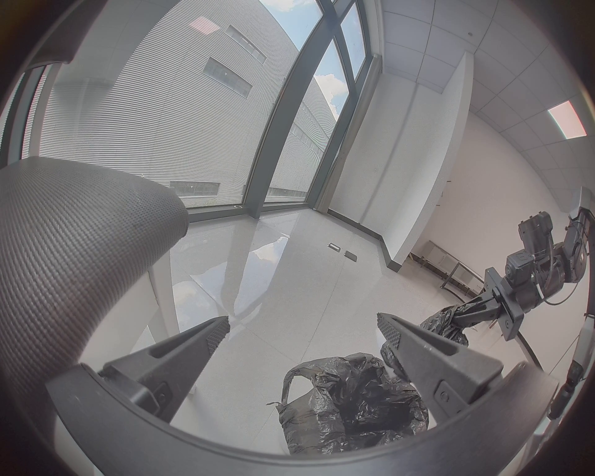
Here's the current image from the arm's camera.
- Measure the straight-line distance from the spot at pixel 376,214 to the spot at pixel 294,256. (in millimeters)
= 2120
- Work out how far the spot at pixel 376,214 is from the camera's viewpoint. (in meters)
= 2.544
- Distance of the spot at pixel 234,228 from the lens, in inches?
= 40.2
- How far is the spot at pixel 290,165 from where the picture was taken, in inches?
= 65.6
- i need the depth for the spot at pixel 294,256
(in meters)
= 1.013
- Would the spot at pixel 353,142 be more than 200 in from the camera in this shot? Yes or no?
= no
